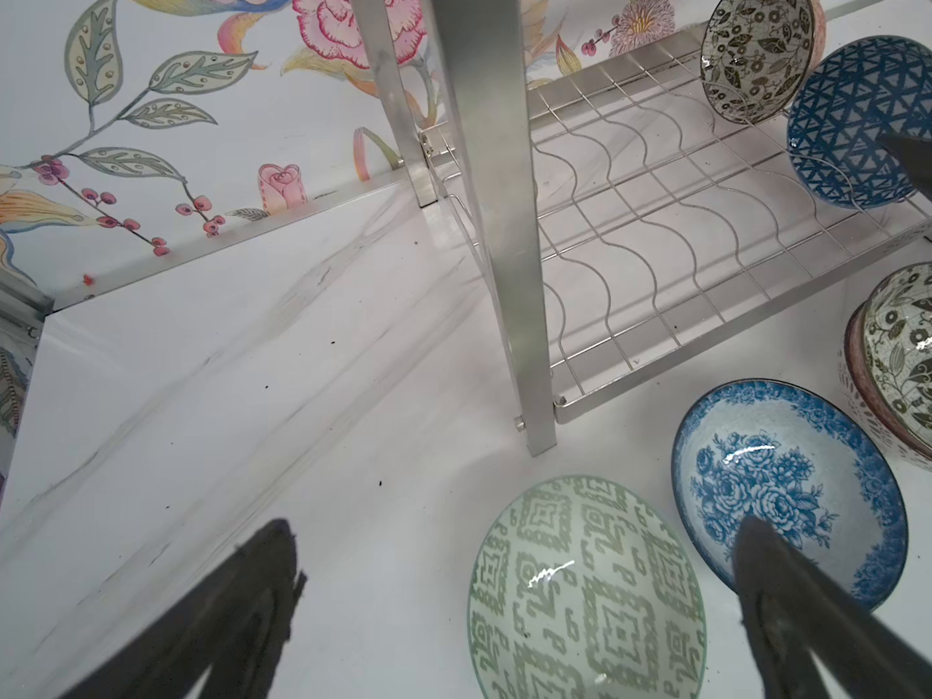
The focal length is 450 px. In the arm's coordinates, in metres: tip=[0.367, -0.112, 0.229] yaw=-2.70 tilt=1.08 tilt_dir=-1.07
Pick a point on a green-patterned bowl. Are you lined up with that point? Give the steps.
Green-patterned bowl: pixel (588, 592)
Spot straight below the gripper: (549, 599)
Error right in the picture ≈ 0.025 m
Error up in the picture ≈ 0.003 m
Picture right, in the arm's axes = (cos(yaw), sin(yaw)) = (cos(-2.70), sin(-2.70)) = (-0.904, -0.427)
Picture up, in the arm's axes = (-sin(yaw), cos(yaw)) = (0.427, -0.904)
Move = error right × picture right + error up × picture up = 0.025 × (-0.904, -0.427) + 0.003 × (0.427, -0.904) = (-0.021, -0.013) m
Goal = tip + move = (0.367, -0.112) + (-0.021, -0.013) = (0.346, -0.125) m
Length of the move = √((-0.021)² + (-0.013)²) = 0.025 m
Lined up (within 0.02 m)? 0.025 ≥ 0.02, so no
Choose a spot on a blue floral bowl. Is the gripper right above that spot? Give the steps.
Blue floral bowl: pixel (780, 476)
Spot straight below the gripper: (549, 599)
Error right in the picture ≈ 0.154 m
Error up in the picture ≈ 0.061 m
Picture right, in the arm's axes = (cos(yaw), sin(yaw)) = (cos(-2.70), sin(-2.70)) = (-0.904, -0.427)
Picture up, in the arm's axes = (-sin(yaw), cos(yaw)) = (0.427, -0.904)
Move = error right × picture right + error up × picture up = 0.154 × (-0.904, -0.427) + 0.061 × (0.427, -0.904) = (-0.113, -0.121) m
Goal = tip + move = (0.367, -0.112) + (-0.113, -0.121) = (0.254, -0.233) m
Length of the move = √((-0.113)² + (-0.121)²) = 0.166 m
Lined up (within 0.02 m)? 0.166 ≥ 0.02, so no
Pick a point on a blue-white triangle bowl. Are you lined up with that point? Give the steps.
Blue-white triangle bowl: pixel (862, 111)
Spot straight below the gripper: (549, 599)
Error right in the picture ≈ 0.263 m
Error up in the picture ≈ 0.292 m
Picture right, in the arm's axes = (cos(yaw), sin(yaw)) = (cos(-2.70), sin(-2.70)) = (-0.904, -0.427)
Picture up, in the arm's axes = (-sin(yaw), cos(yaw)) = (0.427, -0.904)
Move = error right × picture right + error up × picture up = 0.263 × (-0.904, -0.427) + 0.292 × (0.427, -0.904) = (-0.113, -0.376) m
Goal = tip + move = (0.367, -0.112) + (-0.113, -0.376) = (0.254, -0.488) m
Length of the move = √((-0.113)² + (-0.376)²) = 0.393 m
Lined up (within 0.02 m)? 0.393 ≥ 0.02, so no
